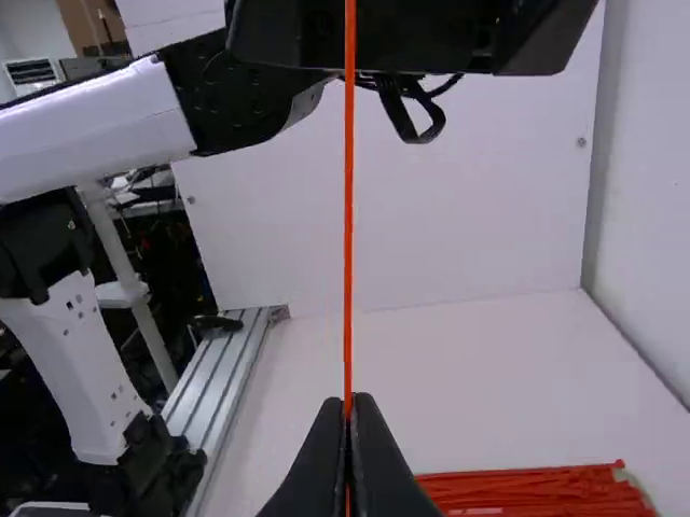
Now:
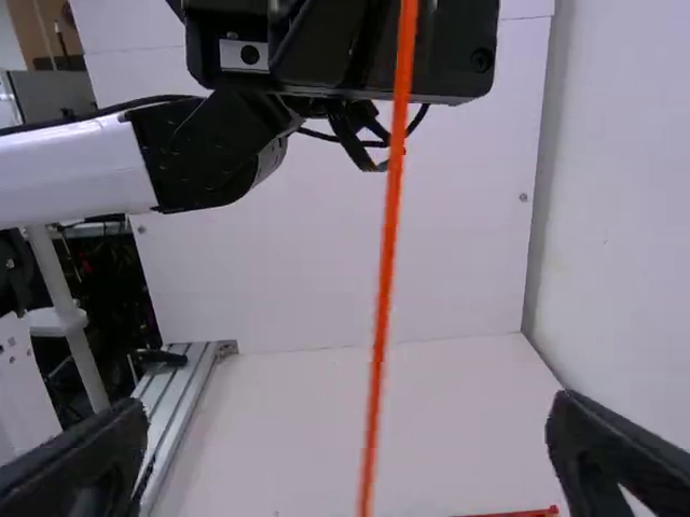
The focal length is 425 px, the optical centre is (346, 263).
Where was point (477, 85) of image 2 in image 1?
moved
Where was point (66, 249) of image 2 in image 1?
[125, 228]
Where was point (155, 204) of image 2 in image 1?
[194, 147]
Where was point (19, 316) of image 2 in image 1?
[84, 274]
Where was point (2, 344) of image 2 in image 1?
[70, 300]
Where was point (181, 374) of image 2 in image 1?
[237, 337]
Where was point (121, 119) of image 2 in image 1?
[154, 60]
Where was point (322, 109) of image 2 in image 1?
moved
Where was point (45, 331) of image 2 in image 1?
[113, 303]
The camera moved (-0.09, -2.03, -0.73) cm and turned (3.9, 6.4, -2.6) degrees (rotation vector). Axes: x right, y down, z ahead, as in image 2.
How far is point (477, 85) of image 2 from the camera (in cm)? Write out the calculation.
In image 1: it moved, so can't triangulate
Depth ≈ 13.3 cm
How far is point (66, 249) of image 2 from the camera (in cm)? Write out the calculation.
In image 1: (125, 228)
Lens distortion: small
Without the rotation = (125, 228) rotated by (-3.9, -6.4, 2.6) degrees = (63, 244)
Shift in y = 244 − 249 = -5 px, too small to triangulate
Depth ≈ 164.3 cm
